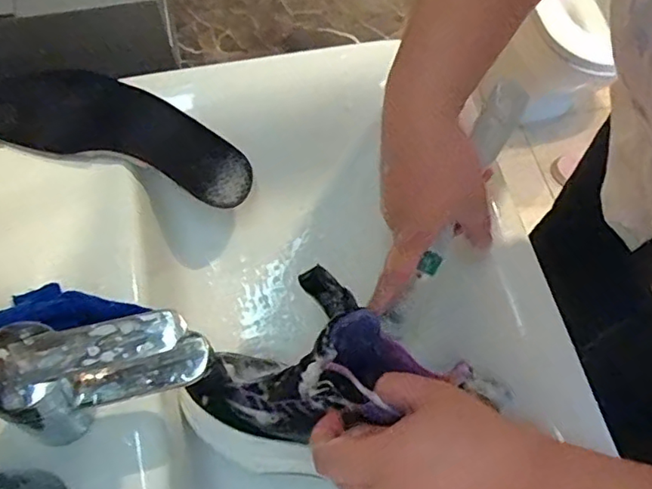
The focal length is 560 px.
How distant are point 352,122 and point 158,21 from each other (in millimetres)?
199

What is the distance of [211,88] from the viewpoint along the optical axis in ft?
1.67

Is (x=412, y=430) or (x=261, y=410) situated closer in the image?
(x=412, y=430)

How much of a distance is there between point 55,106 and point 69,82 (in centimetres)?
2.3

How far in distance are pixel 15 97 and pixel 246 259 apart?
24.2 centimetres

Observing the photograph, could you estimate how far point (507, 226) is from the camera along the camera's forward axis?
444 mm

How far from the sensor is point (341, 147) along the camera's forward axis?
53.6 centimetres

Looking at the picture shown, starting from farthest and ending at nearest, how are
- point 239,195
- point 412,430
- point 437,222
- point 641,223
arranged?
point 239,195 → point 641,223 → point 437,222 → point 412,430

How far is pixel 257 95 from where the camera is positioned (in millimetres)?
520

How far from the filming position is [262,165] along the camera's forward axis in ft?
1.74

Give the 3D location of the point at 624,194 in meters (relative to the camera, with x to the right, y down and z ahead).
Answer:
(0.239, -0.040, 0.443)

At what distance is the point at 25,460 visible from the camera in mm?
370

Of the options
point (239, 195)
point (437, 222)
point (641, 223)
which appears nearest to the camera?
point (437, 222)

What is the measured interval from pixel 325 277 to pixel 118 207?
179 millimetres

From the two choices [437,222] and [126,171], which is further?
[126,171]

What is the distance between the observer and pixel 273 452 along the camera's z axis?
42.3cm

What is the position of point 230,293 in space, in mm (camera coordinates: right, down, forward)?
(-92, 47, 540)

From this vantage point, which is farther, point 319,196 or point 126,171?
point 319,196

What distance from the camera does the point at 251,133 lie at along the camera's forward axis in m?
0.52

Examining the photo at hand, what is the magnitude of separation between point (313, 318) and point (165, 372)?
0.749 feet

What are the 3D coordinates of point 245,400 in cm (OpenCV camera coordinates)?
(-5.9, 11.5, 41.6)

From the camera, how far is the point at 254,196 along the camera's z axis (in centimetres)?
53.8

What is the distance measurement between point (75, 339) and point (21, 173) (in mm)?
223
